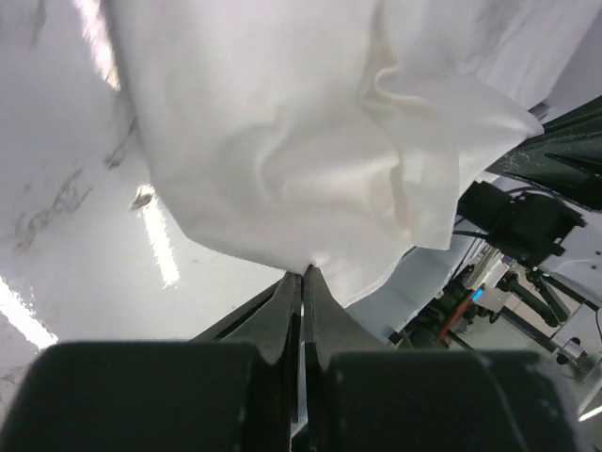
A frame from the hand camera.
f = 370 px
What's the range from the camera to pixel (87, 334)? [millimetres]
193 mm.
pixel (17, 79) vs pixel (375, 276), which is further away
Pixel (375, 276).
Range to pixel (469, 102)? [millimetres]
231 mm.
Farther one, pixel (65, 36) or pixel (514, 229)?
Pixel (514, 229).
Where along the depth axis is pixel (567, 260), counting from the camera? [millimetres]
444 mm.
